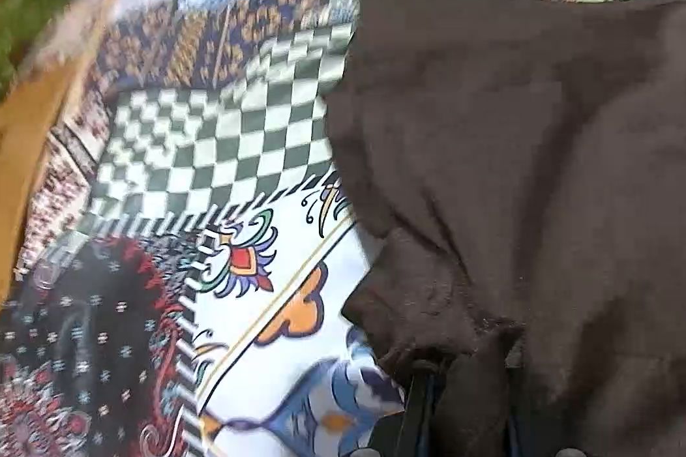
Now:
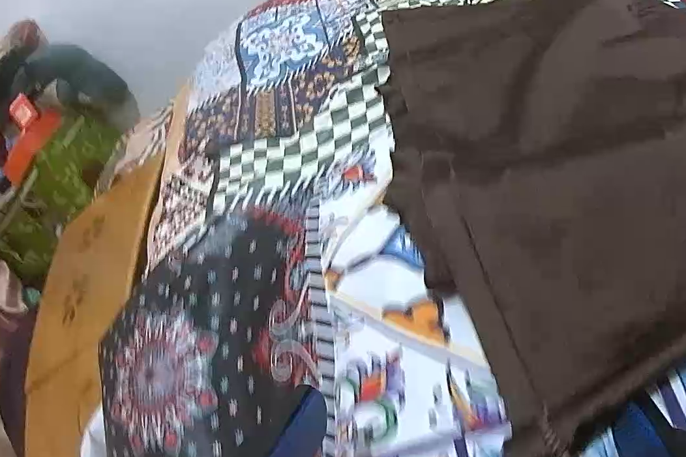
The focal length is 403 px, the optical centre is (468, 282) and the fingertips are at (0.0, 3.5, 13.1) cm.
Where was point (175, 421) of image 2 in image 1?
out of view
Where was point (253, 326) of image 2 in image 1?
[125, 428]
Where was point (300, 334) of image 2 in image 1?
out of view
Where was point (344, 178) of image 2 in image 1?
[232, 262]
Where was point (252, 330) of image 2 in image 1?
[124, 431]
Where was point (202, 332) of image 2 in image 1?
[72, 412]
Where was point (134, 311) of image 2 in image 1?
[0, 352]
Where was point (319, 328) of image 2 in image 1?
out of view
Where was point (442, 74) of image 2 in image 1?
[428, 123]
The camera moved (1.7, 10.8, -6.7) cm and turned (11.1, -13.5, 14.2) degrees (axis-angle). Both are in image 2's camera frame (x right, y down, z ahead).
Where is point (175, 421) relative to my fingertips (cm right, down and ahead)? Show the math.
In image 1: out of view, so can't triangulate
Depth by eye ≈ 18.2 cm
Right of the camera ≈ -17.5 cm
Down from the camera ≈ 8.3 cm
Offset = (right, down, depth) − fingertips = (-17.5, 8.3, 18.2) − (0.0, 3.5, 13.1) = (-17.5, 4.8, 5.1) cm
Between the fingers? no
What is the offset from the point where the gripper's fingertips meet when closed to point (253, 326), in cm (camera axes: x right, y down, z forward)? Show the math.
In image 1: (125, 428)
Lens distortion: too large to triangulate
Depth by eye ≈ 21.2 cm
Right of the camera ≈ -12.6 cm
Down from the camera ≈ 2.6 cm
Offset = (right, down, depth) − fingertips = (-12.6, 2.6, 21.2) − (0.0, 3.5, 13.1) = (-12.6, -0.9, 8.1) cm
Between the fingers? no
